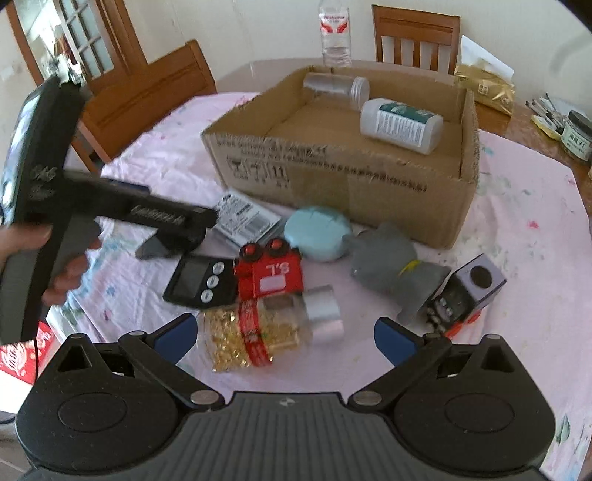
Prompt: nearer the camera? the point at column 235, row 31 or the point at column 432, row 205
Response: point at column 432, row 205

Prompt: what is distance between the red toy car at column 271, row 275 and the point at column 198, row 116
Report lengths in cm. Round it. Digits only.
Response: 41

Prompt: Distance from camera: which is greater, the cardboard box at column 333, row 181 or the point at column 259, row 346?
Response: cardboard box at column 333, row 181

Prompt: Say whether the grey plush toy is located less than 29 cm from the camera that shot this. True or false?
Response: True.

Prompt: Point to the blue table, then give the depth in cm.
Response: No blue table visible.

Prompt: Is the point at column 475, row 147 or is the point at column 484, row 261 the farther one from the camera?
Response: point at column 475, row 147

